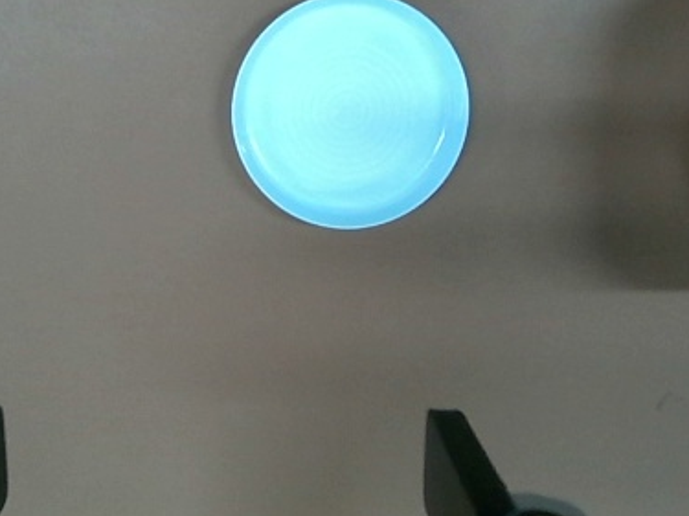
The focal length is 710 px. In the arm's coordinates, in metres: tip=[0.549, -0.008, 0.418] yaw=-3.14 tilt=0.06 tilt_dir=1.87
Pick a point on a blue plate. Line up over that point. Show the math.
Blue plate: at (350, 109)
Where the gripper would land: (237, 180)
Gap right in the picture ≈ 0.091 m
Gap up in the picture ≈ 0.057 m
Picture right, in the arm's axes = (cos(yaw), sin(yaw)) = (cos(-3.14), sin(-3.14)) = (-1.000, -0.002)
Picture up, in the arm's axes = (-sin(yaw), cos(yaw)) = (0.002, -1.000)
Move = gap right × picture right + gap up × picture up = 0.091 × (-1.000, -0.002) + 0.057 × (0.002, -1.000) = (-0.091, -0.057) m
Target = tip + move = (0.549, -0.008) + (-0.091, -0.057) = (0.458, -0.065) m
Distance to move = √((-0.091)² + (-0.057)²) = 0.107 m
Lined up already (within 0.02 m)? 0.107 ≥ 0.02, so no
